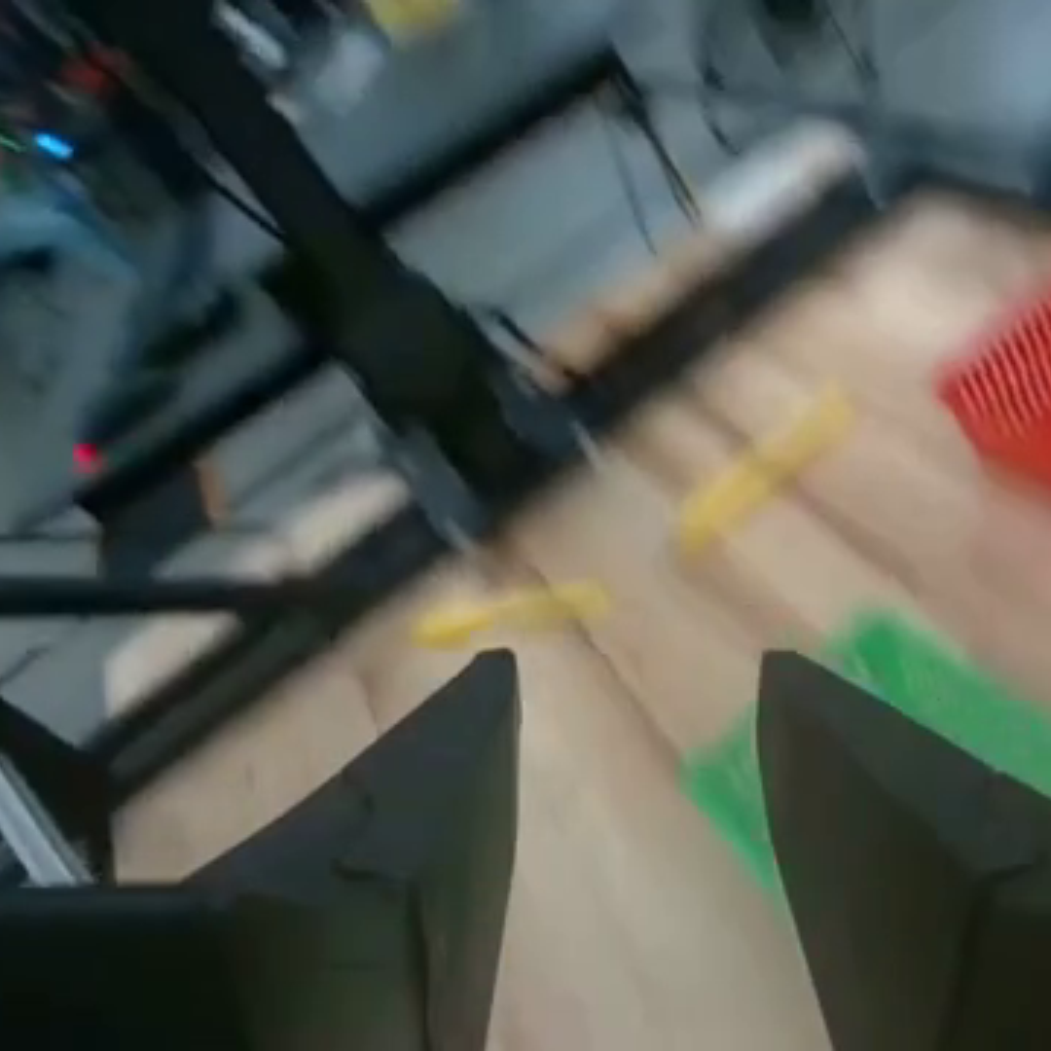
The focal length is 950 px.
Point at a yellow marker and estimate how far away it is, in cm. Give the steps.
Location: (728, 497)
Endpoints: (678, 536), (849, 404)
Size in the image = √((849 - 678)² + (536 - 404)²) = 216 px
Actual size ≈ 13.3 cm
Depth = focal length × actual size / size in the image = 950 × 13.3 / 216 = 58.5 cm
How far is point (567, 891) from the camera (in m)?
0.442
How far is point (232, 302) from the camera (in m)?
1.000
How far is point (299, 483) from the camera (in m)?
0.829
